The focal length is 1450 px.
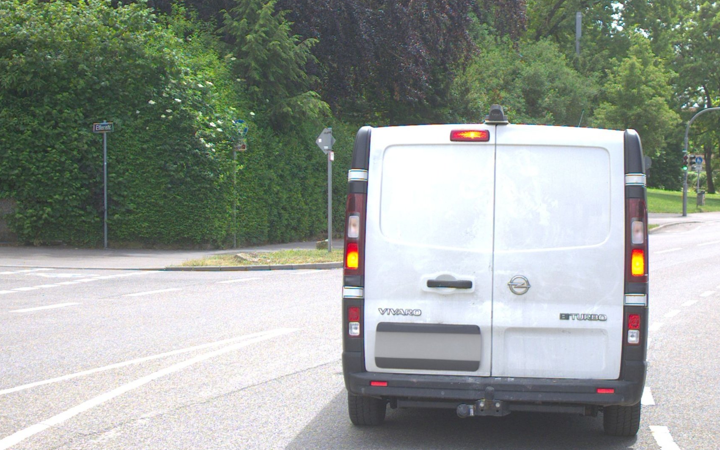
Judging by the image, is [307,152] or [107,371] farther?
[307,152]

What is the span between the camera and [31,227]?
105 ft

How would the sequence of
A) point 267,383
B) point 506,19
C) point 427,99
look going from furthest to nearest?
1. point 506,19
2. point 427,99
3. point 267,383

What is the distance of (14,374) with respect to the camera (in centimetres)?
1174

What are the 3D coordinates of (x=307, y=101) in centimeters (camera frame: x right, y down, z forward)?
(-131, -305, 3609)

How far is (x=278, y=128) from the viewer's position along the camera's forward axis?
36.5 metres

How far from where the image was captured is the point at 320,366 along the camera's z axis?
12541 mm

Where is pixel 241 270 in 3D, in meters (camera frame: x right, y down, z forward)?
(-2.27, 0.86, 27.89)

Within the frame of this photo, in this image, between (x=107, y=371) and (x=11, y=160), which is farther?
(x=11, y=160)

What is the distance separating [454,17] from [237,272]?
18.7 metres

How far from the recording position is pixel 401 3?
129ft

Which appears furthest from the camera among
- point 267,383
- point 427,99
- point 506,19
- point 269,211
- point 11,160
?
point 506,19

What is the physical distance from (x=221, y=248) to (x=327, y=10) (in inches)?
303

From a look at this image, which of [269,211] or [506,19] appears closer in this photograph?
[269,211]

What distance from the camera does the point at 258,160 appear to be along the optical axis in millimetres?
34905

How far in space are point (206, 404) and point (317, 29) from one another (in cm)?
2924

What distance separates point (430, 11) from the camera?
40416 millimetres

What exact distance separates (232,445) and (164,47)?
24747mm

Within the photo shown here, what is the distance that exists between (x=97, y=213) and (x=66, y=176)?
43.0 inches

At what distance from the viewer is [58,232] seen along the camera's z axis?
3214cm

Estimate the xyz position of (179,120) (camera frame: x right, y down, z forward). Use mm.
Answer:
(-4113, -2360, 32900)

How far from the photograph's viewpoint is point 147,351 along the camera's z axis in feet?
43.8

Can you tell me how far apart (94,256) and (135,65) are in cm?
473
